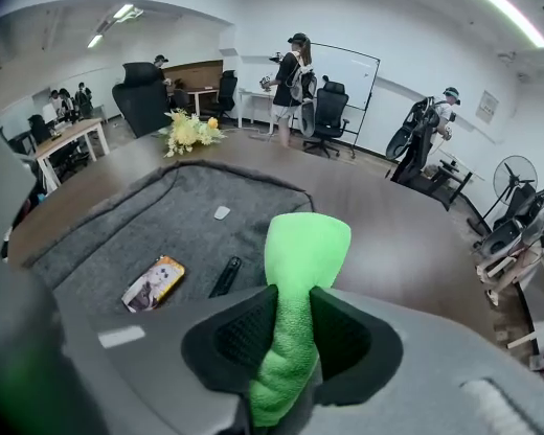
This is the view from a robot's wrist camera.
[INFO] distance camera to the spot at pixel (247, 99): 2792 millimetres.
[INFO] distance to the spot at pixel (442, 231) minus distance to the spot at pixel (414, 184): -793 millimetres.
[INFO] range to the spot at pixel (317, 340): 89 millimetres.
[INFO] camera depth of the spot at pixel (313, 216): 125 millimetres.
